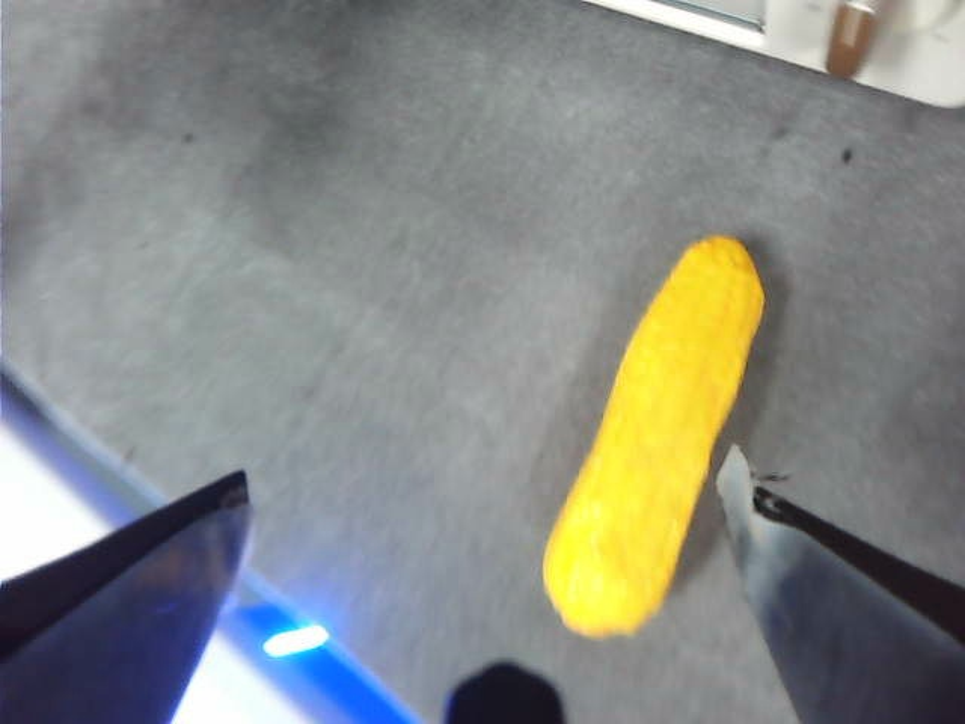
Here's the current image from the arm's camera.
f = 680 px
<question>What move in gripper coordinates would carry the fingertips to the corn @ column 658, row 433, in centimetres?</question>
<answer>It's 5.2 cm to the right, 2.7 cm down and 7.7 cm forward in the gripper's frame.</answer>
